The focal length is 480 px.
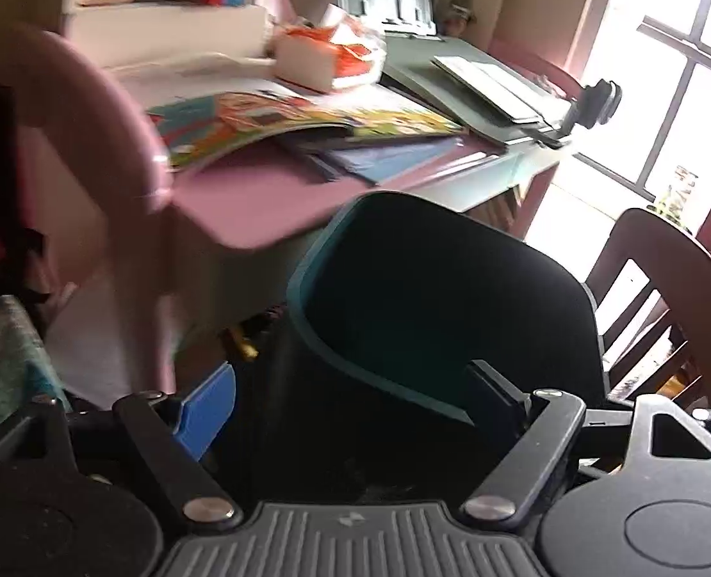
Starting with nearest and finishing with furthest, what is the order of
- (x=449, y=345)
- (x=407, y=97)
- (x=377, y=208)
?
(x=377, y=208)
(x=449, y=345)
(x=407, y=97)

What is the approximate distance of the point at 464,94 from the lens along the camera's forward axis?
0.660m

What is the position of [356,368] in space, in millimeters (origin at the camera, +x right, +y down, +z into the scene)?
(1, 42, 249)

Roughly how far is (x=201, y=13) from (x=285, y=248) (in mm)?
401

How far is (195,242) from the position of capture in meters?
0.325

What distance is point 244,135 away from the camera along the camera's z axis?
359 mm

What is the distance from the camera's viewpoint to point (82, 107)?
0.321 meters

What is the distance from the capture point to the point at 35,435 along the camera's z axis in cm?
7.7

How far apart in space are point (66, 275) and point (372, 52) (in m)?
0.676

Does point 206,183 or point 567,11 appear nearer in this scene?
point 206,183

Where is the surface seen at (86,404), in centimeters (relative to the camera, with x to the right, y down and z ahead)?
(-42.2, 19.1, 65.5)

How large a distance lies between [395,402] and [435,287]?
221 mm

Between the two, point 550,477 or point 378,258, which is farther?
point 378,258

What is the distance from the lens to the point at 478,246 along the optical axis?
1.397ft

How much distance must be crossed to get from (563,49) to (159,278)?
4.018ft

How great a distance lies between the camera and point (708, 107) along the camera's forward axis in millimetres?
1999

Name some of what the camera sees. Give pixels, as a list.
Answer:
- bright window (695, 39)

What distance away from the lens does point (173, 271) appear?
36.6 cm
